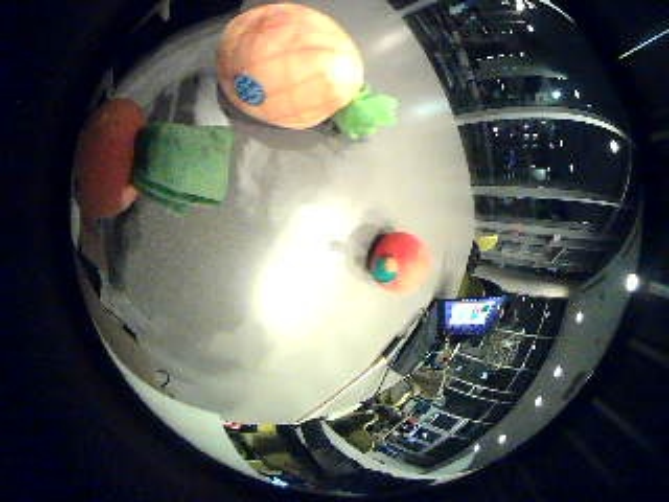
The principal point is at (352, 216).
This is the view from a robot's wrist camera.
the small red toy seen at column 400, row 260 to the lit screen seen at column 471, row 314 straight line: 20.7 in
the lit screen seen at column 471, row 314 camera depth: 15.3 in
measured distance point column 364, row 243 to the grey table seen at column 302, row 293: 3.8 in
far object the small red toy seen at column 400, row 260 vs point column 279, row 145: the small red toy seen at column 400, row 260
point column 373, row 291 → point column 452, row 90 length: 91.7 in
